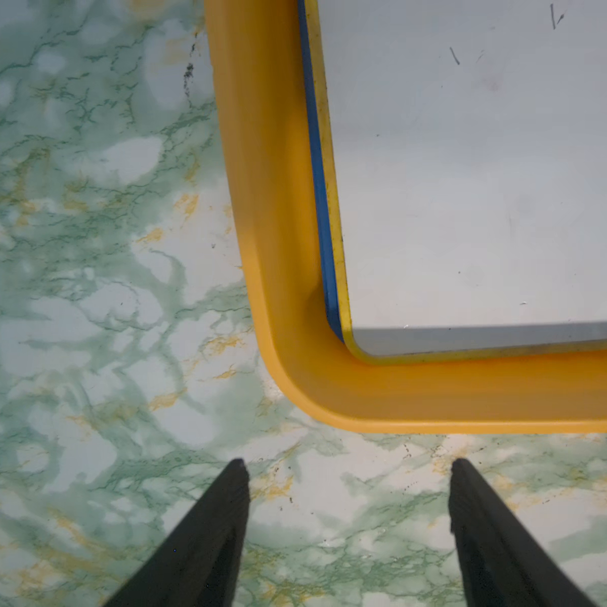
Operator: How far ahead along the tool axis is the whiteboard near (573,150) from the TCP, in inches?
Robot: That'd be 4.6 inches.
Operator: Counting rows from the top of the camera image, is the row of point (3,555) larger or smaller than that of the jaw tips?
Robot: The row number is larger for point (3,555).
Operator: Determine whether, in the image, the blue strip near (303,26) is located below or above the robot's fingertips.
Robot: The blue strip near (303,26) appears above the robot's fingertips in the image.
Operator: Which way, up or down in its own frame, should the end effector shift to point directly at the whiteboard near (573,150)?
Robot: Move up.
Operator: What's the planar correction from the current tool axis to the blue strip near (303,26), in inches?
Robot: Shift 0.8 inches left and 4.7 inches up.
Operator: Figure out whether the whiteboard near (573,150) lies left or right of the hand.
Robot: I'd say right.
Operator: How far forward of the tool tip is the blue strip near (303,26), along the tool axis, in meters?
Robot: Around 0.143 meters to go.
